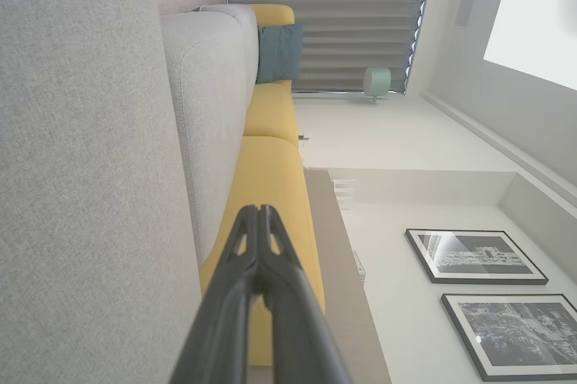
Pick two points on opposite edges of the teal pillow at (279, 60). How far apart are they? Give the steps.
Actual size ≈ 43.1 cm
Opposite edges: (279, 79), (281, 26)
Size in the image = sqrt((281 - 279)^2 + (79 - 26)^2) = 53 px
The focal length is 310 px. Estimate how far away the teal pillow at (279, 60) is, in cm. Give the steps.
Depth = focal length * actual size / size in the image = 310 * 43.1 / 53 = 252.1 cm
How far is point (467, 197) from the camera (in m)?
2.192
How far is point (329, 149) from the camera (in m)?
2.391
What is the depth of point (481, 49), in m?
2.727
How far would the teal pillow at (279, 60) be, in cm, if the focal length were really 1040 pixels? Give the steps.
Depth = focal length * actual size / size in the image = 1040 * 43.1 / 53 = 845.7 cm
